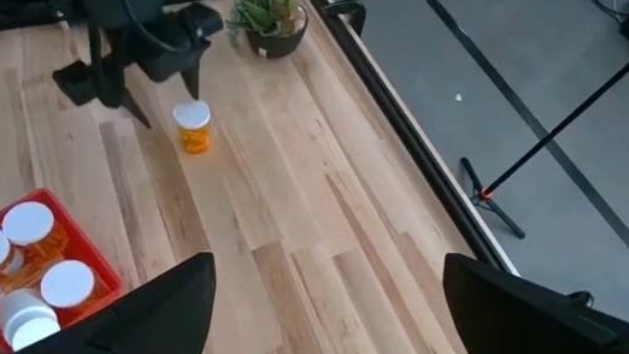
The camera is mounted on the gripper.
How far does the white cap seen at x=28, y=222 lie from the point of view of this shot?
1: 8.0 in
2: 14.5 in
3: 4.4 in
4: 2.5 in
2: 14.5 in
Is the white cap seen at x=28, y=222 more than 3 in in width?
1: Yes
2: No
2: No
Could you work out the distance between the pill bottle seen at x=28, y=319 and the white cap seen at x=28, y=222?
1: 5.1 in
2: 3.6 in
3: 2.5 in
2: 3.6 in
